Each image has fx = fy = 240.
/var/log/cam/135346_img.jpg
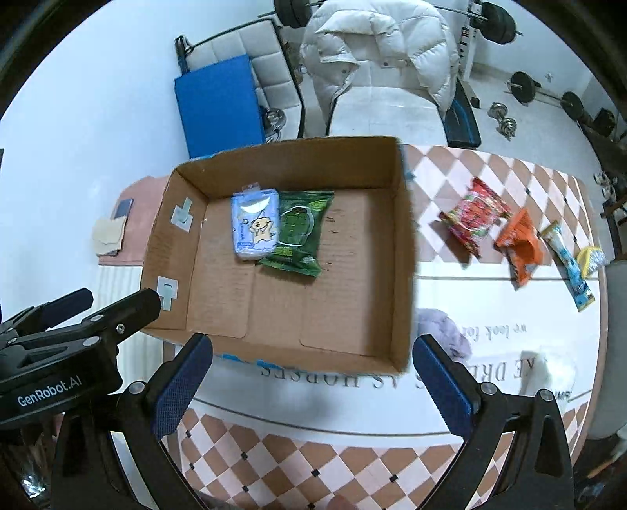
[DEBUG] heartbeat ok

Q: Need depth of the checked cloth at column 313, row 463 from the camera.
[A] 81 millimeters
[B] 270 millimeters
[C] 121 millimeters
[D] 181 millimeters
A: [B]
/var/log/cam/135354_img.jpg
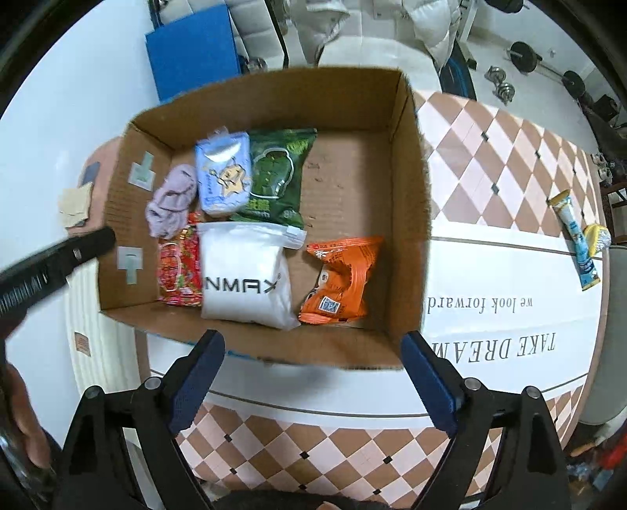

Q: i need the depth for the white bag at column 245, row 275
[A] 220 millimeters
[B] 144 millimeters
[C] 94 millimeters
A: [A]
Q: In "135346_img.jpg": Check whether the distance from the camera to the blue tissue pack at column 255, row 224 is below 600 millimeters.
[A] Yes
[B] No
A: [A]
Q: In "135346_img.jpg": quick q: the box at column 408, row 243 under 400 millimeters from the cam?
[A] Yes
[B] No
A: [A]
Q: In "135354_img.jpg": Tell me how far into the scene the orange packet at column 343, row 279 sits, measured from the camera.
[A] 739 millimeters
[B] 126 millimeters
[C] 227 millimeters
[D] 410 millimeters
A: [C]
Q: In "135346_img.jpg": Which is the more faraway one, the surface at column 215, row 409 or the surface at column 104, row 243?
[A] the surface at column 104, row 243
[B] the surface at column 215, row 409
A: [A]
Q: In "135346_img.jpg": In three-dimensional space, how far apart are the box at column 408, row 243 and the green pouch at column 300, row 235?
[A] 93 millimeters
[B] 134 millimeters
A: [B]
